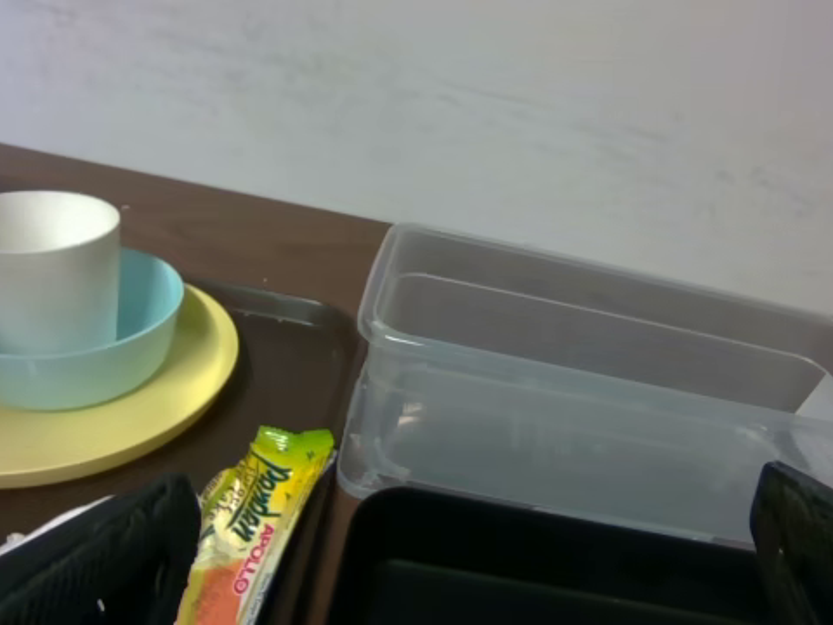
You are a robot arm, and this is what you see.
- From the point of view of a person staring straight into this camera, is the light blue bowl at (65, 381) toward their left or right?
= right
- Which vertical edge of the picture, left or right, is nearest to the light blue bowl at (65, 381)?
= left
